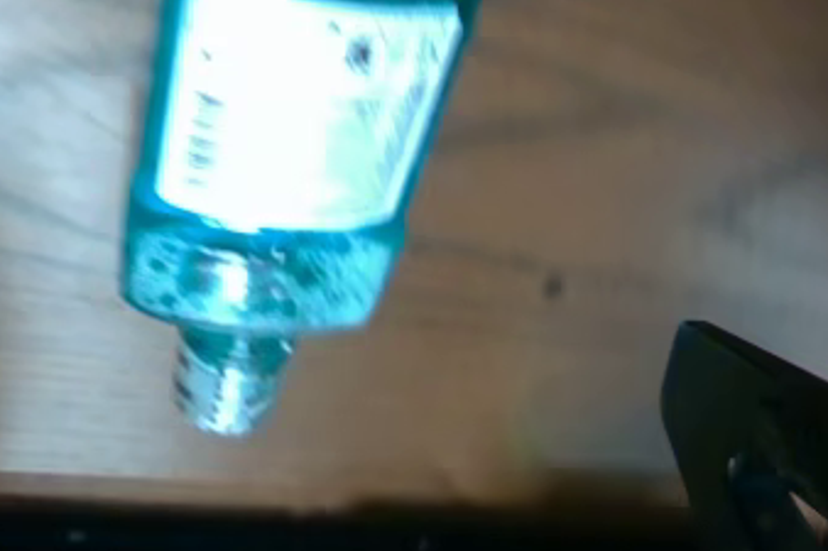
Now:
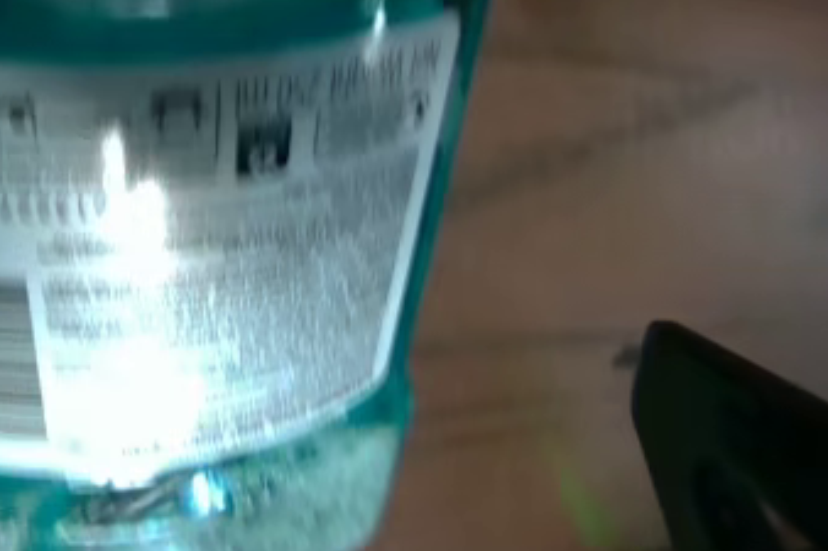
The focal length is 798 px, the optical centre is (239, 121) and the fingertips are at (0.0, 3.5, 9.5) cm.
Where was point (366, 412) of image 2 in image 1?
[377, 231]
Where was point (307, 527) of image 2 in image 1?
[332, 299]
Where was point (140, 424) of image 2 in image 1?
[263, 193]
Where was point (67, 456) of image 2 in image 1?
[219, 205]
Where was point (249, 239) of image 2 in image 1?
[345, 103]
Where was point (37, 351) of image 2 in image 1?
[223, 138]
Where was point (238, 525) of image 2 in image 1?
[296, 282]
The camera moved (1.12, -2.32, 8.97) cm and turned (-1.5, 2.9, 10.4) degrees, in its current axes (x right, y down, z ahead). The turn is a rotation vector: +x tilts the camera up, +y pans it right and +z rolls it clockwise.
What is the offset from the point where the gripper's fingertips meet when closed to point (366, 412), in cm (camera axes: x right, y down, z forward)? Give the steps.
In image 1: (377, 231)
Lens distortion: small
Without the rotation = (377, 231) rotated by (1.5, -2.9, -10.4) degrees = (351, 186)
Parallax in y = 186 - 412 = -226 px
Pixels from centre = 186 - 121 = 65 px
Depth = (focal length × move down - pixels from centre × move ahead) / parallax = (798 × (-2.32) - 65 × 8.97) / (-226) = (-1851.36 - 583.05) / (-226) = -2434.41 / (-226) = 10.8 cm
Right of the camera = (x - centre x) × depth / focal length = (366 - 239) × 10.8 / 798 = 1.7 cm
Down from the camera = (y - centre y) × depth / focal length = (412 - 121) × 10.8 / 798 = 3.9 cm
Offset = (right, down, depth) - fingertips = (1.7, 3.9, 10.8) - (0.0, 3.5, 9.5) = (1.7, 0.4, 1.3) cm
Is that point where the fingertips would close? maybe
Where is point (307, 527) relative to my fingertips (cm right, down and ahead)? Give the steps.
In image 1: (332, 299)
Lens distortion: small
Without the rotation = (332, 299) rotated by (1.5, -2.9, -10.4) degrees = (319, 261)
Parallax in y = 261 - 527 = -266 px
Pixels from centre = 261 - 121 = 140 px
Depth = (focal length × move down - pixels from centre × move ahead) / parallax = (798 × (-2.32) - 140 × 8.97) / (-266) = (-1851.36 - 1255.8) / (-266) = -3107.16 / (-266) = 11.7 cm
Right of the camera = (x - centre x) × depth / focal length = (307 - 239) × 11.7 / 798 = 1.0 cm
Down from the camera = (y - centre y) × depth / focal length = (527 - 121) × 11.7 / 798 = 6.0 cm
Offset = (right, down, depth) - fingertips = (1.0, 6.0, 11.7) - (0.0, 3.5, 9.5) = (1.0, 2.5, 2.2) cm
Is that point where the fingertips would close? no
